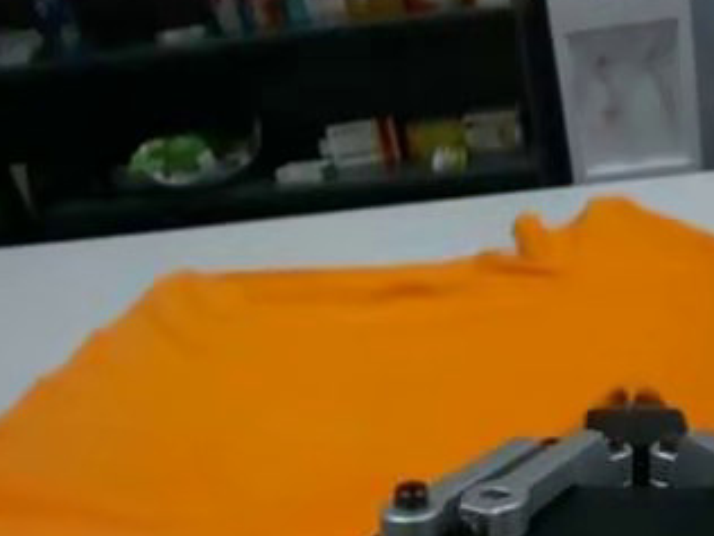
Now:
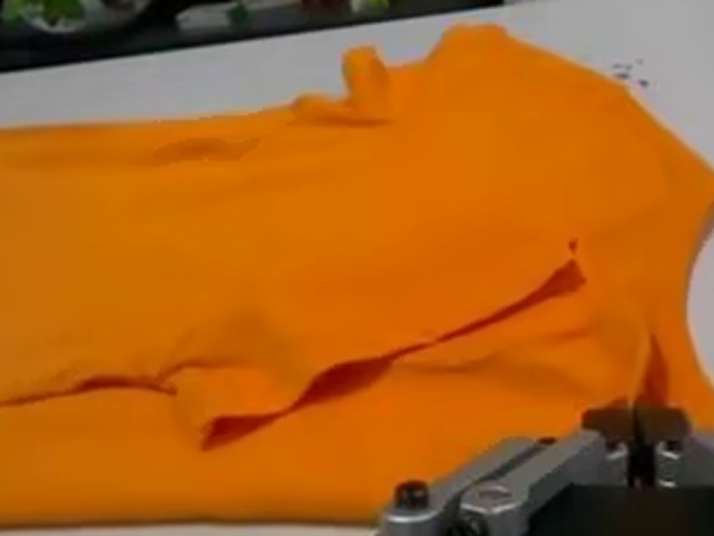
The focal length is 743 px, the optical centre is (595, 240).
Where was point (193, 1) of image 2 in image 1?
[290, 158]
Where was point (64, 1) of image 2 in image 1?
[182, 157]
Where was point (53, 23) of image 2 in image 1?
[167, 176]
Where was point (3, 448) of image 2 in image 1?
[327, 508]
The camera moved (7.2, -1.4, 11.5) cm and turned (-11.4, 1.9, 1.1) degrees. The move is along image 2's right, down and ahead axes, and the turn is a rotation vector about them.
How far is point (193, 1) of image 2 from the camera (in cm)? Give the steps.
In image 1: (290, 158)
Lens distortion: small
With the camera's turn undone = (290, 158) rotated by (11.4, -1.9, -1.1) degrees = (244, 7)
Disparity in x = 244 - 193 = 51 px
Pixels from centre = 244 - 595 = -351 px
Depth = (focal length × move right - pixels from centre × move ahead) / disparity = (743 × 7.2 - (-351) × 11.5) / 51 = (5349.6 - (-4036.5)) / 51 = 9386.1 / 51 = 184.0 cm
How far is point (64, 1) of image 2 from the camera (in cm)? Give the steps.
In image 1: (182, 157)
Lens distortion: too large to triangulate
Depth by eye ≈ 164.0 cm
